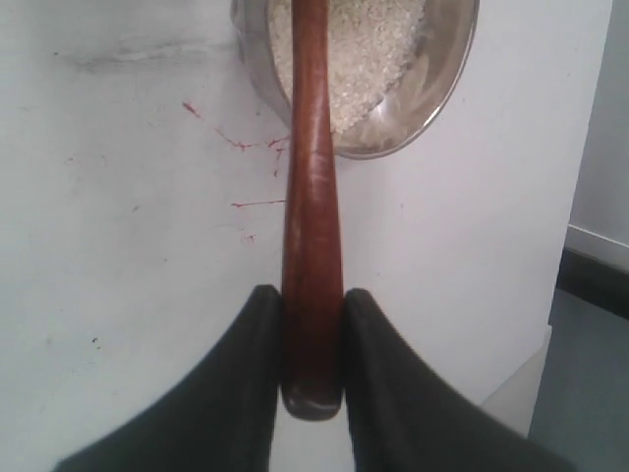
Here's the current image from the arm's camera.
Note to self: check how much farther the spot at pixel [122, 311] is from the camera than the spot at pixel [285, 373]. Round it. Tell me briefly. My estimate is 16 centimeters.
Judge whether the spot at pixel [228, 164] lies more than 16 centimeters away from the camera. Yes.
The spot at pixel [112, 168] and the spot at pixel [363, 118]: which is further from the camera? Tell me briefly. The spot at pixel [363, 118] lies farther out.
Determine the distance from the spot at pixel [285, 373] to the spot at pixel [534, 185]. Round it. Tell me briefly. My estimate is 50 centimeters.
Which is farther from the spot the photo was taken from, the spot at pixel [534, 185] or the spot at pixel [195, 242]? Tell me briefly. The spot at pixel [534, 185] is more distant.
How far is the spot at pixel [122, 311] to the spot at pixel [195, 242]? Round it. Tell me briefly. 5 centimeters or so.
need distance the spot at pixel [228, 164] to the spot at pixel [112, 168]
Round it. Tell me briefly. Close to 6 centimeters.
